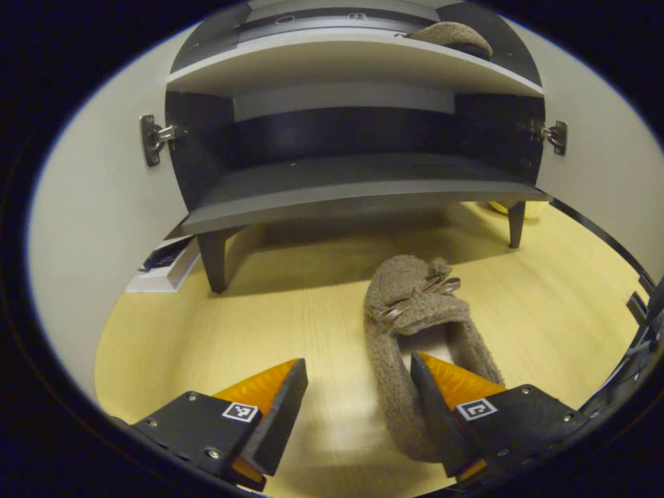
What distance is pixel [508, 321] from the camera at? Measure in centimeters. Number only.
20.0
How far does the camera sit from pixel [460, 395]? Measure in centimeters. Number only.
7.3
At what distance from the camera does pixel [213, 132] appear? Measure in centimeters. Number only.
27.4
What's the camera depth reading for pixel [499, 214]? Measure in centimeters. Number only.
42.7
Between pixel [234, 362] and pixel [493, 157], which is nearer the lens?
pixel [234, 362]
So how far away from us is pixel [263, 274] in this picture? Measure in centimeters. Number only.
33.3
